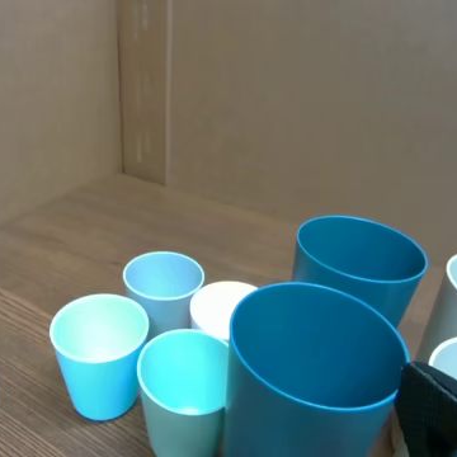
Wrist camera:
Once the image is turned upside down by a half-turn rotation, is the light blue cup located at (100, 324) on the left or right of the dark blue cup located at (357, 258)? right
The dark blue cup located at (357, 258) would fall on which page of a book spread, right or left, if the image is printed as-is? right
